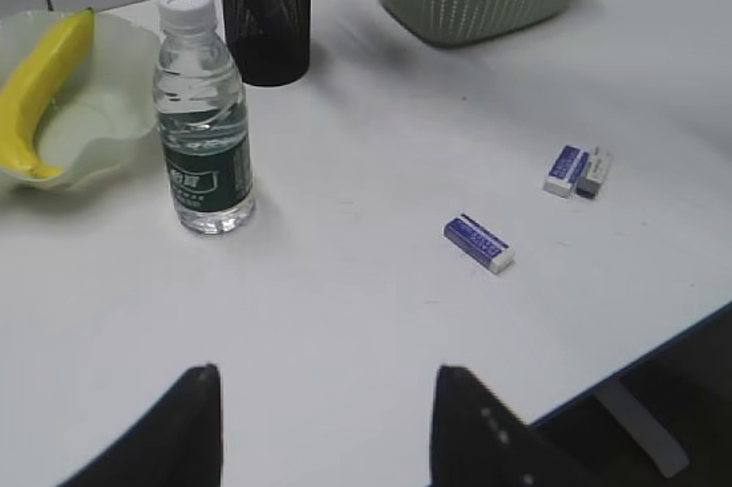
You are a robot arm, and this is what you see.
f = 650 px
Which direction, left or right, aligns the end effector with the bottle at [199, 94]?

Left

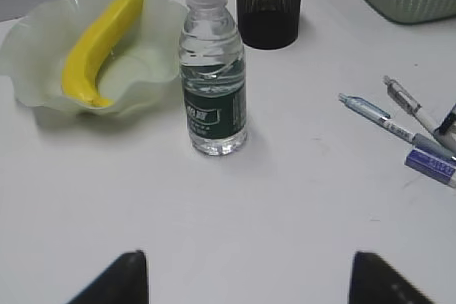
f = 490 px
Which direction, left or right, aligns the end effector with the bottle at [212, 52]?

Left

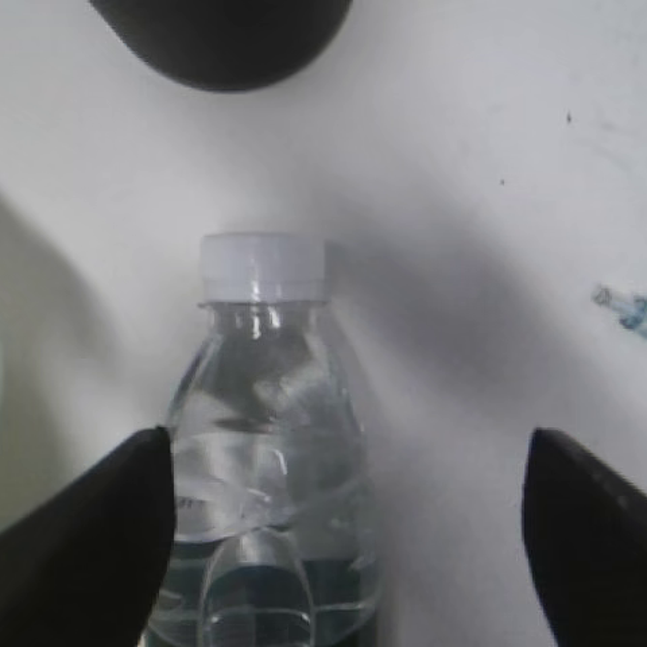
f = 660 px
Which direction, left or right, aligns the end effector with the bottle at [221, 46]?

Left

